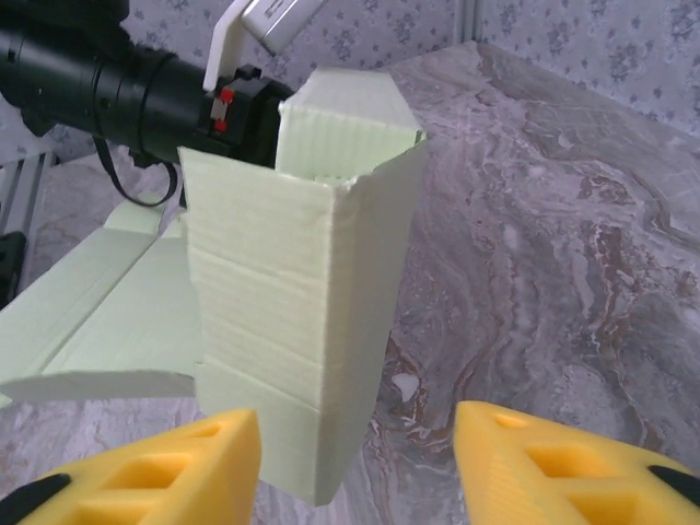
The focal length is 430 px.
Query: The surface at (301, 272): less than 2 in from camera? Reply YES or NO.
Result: NO
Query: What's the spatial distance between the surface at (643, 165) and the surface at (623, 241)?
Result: Close to 5.0 in.
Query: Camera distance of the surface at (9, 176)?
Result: The depth is 23.5 in.
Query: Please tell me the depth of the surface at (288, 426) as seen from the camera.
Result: About 4.3 in.
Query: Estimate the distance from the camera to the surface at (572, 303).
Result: Around 13.2 in.
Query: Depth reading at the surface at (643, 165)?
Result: The surface at (643, 165) sits about 17.5 in away.
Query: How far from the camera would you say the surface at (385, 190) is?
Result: Depth: 3.7 in.
